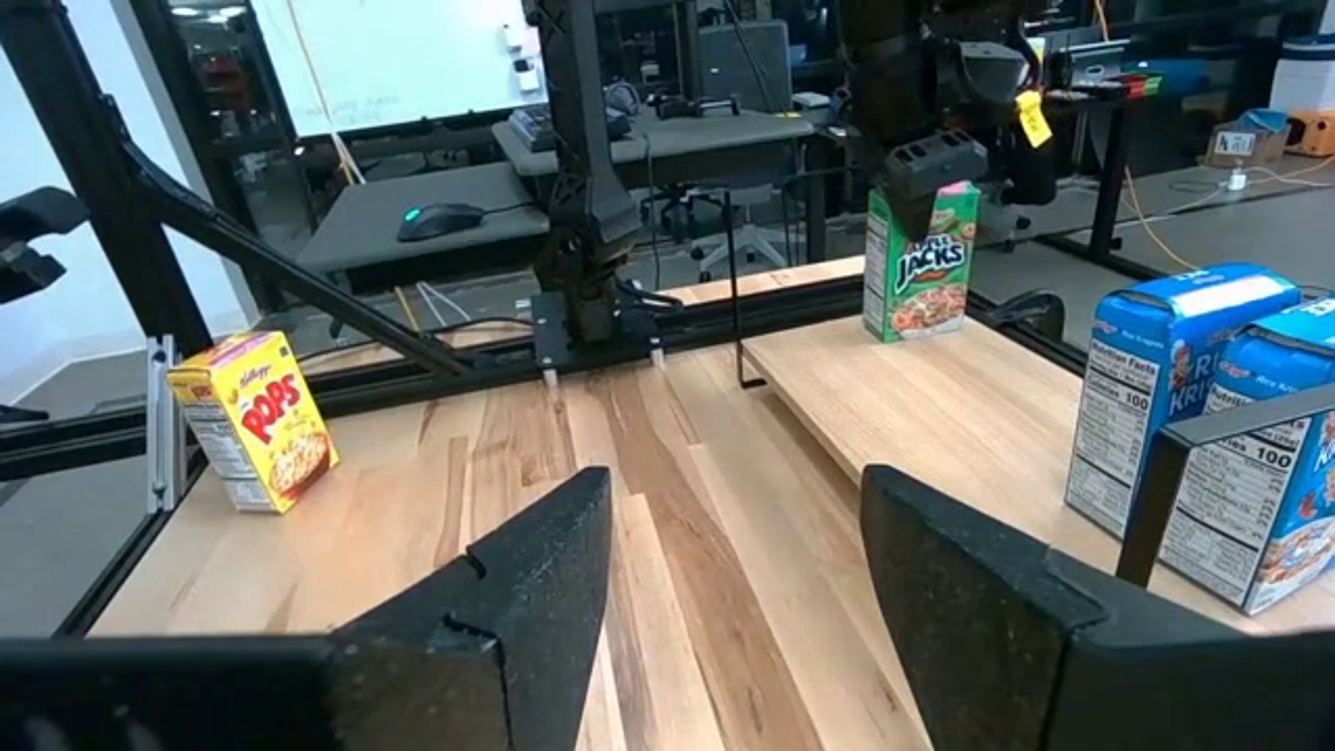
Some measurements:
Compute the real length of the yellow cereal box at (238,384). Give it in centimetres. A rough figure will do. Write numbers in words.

Thirteen centimetres

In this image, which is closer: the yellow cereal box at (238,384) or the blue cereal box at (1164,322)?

The blue cereal box

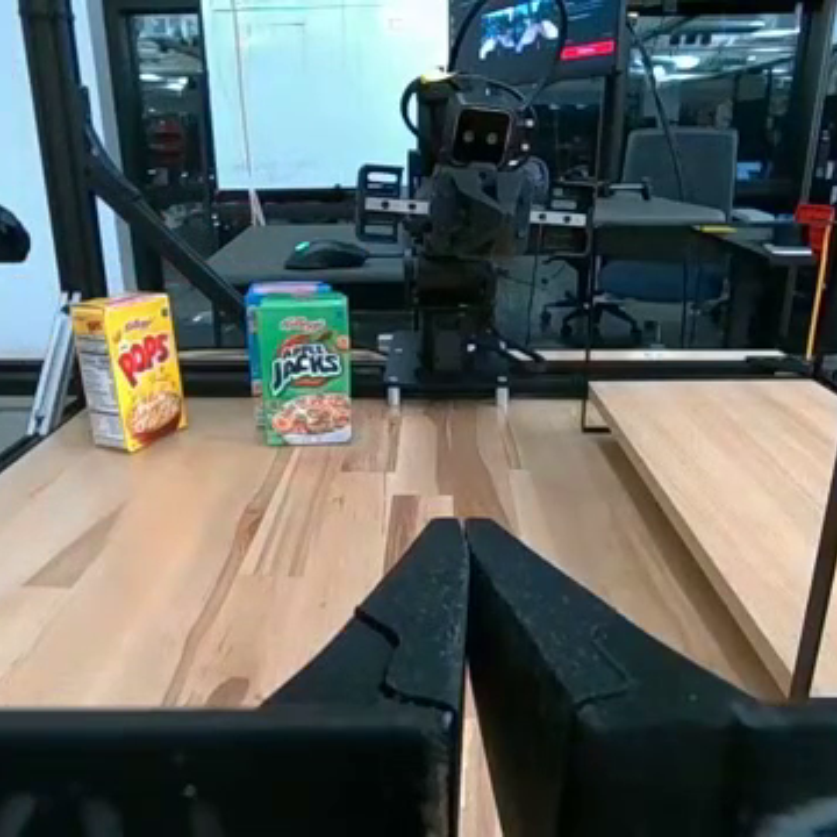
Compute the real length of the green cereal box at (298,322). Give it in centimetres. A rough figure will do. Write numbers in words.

Thirteen centimetres

